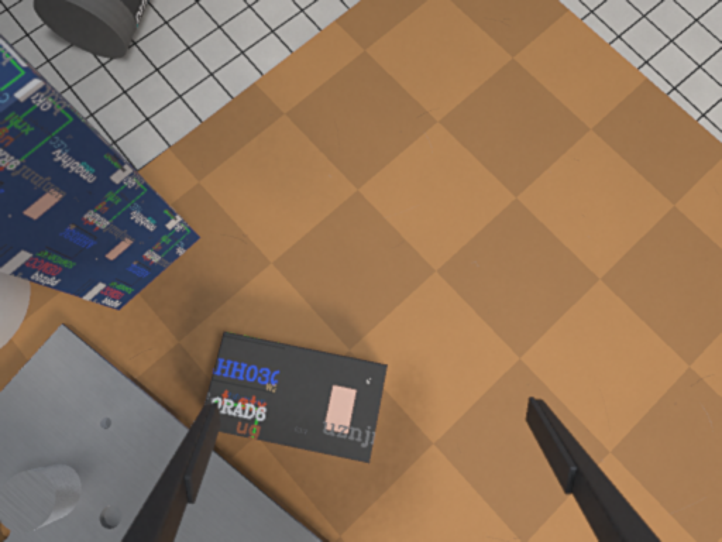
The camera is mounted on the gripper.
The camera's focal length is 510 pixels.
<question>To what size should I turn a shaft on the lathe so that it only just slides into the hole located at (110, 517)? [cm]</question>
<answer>1.0</answer>
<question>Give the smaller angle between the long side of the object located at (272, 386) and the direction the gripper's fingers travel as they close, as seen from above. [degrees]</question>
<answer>12</answer>
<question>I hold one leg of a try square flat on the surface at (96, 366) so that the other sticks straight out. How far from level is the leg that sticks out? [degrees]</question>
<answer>89</answer>
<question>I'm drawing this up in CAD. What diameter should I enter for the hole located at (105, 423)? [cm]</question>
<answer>0.5</answer>
